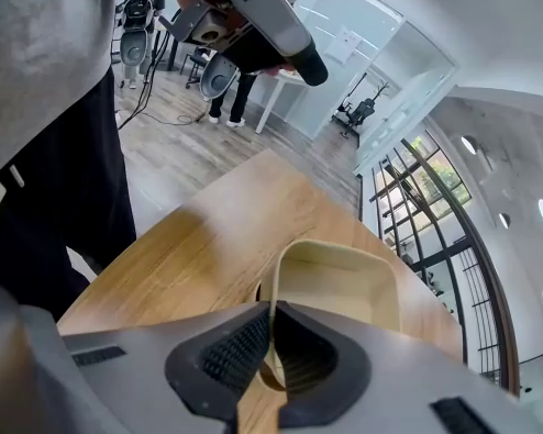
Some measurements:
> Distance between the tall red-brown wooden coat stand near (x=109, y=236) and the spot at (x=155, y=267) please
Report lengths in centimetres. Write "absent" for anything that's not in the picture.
absent
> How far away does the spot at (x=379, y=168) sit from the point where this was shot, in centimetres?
248.6 centimetres, roughly.
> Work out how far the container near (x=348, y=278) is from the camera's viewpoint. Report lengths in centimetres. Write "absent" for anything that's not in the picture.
Approximately 16.2 centimetres.
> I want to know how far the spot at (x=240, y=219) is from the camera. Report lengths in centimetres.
23.1 centimetres from the camera.
